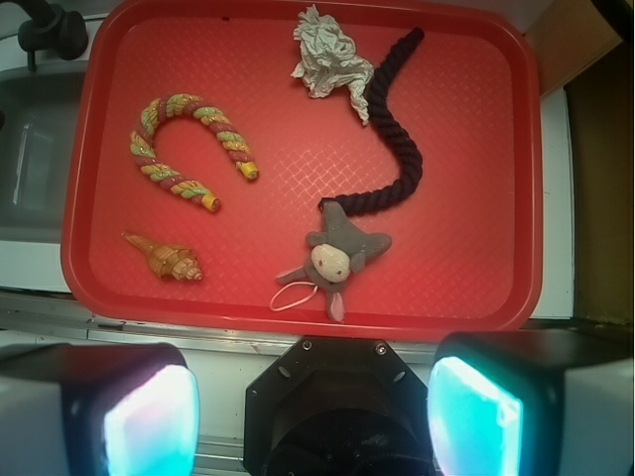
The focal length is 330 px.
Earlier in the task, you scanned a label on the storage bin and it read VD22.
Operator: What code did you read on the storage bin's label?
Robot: The label on the storage bin read VD22.
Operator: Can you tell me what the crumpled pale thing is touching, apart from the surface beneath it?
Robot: The dark twisted rope
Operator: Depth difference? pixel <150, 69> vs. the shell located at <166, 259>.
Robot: 4.0 centimeters
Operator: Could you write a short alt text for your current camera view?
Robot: A red tray holds a grey plush animal, two pieces of rope, a shell and a crumpled pale item.
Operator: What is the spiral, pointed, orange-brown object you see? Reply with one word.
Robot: Shell
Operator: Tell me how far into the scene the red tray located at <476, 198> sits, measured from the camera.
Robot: 27.8 centimeters
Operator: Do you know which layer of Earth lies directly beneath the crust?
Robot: The mantle
